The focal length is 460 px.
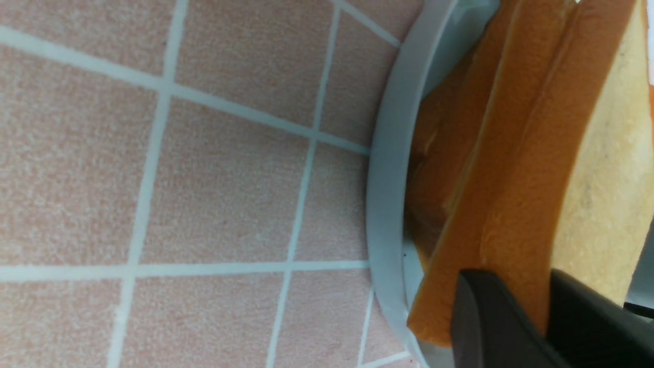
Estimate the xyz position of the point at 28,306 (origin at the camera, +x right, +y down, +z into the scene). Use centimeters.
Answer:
(-5.4, 2.1, 8.3)

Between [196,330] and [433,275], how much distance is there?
0.061 meters

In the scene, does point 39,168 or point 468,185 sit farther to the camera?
point 468,185

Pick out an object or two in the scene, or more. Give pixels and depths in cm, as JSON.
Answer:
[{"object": "crust", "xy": [511, 204], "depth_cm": 10.9}]

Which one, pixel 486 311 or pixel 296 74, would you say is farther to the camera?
pixel 296 74

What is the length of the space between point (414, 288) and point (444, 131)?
6.2cm

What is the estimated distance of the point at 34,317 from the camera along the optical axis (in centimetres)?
8.4

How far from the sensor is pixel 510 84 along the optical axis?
0.390 feet

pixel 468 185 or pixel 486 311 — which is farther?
pixel 468 185

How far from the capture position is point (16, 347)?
0.271 ft

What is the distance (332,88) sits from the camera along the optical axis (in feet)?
0.454

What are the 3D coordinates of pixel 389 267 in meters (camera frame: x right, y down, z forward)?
(0.019, 0.026, 0.151)

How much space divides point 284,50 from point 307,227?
0.168 feet

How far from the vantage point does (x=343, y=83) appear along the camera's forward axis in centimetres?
14.2

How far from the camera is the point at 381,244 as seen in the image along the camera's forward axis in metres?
0.151

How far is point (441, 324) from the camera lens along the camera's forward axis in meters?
0.117

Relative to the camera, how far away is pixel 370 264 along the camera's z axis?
16.0 cm
